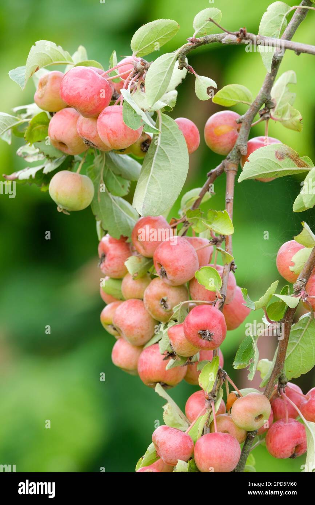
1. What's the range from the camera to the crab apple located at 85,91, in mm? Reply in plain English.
The crab apple located at 85,91 lies at roughly 469 mm from the camera.
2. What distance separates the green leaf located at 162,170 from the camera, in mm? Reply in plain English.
Measured from the camera, the green leaf located at 162,170 is 482 mm away.
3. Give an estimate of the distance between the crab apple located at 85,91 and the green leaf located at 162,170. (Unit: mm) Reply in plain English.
From the crab apple located at 85,91 to the green leaf located at 162,170 it is 67 mm.
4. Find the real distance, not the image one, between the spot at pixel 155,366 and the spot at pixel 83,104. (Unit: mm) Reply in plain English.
The direct distance between the spot at pixel 155,366 and the spot at pixel 83,104 works out to 173 mm.
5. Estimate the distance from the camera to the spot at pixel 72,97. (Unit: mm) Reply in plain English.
From the lens, the spot at pixel 72,97 is about 471 mm away.
